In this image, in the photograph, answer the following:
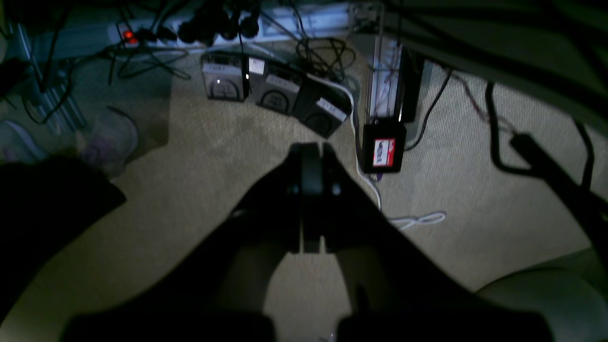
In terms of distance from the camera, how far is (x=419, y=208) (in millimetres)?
771

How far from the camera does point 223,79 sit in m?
0.574

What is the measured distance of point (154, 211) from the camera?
0.846 m

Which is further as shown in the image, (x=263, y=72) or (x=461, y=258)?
(x=461, y=258)

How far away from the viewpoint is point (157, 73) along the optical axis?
1.996ft

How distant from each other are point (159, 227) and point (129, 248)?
18.0 centimetres

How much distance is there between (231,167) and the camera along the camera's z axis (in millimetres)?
763

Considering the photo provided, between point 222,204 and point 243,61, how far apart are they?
45.9 centimetres

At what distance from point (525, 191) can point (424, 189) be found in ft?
0.927

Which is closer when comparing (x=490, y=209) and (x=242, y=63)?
(x=242, y=63)

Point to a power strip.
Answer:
(156, 33)

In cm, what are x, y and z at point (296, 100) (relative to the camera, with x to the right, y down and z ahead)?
(-2.9, -16.3, 57.9)

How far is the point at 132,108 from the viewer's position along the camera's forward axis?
65.9 cm

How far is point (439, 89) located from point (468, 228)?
1.532ft

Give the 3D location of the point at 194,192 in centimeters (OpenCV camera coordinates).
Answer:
(-36.2, 5.9, 81.1)

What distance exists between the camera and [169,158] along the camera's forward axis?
75.1 cm

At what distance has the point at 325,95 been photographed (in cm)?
56.5
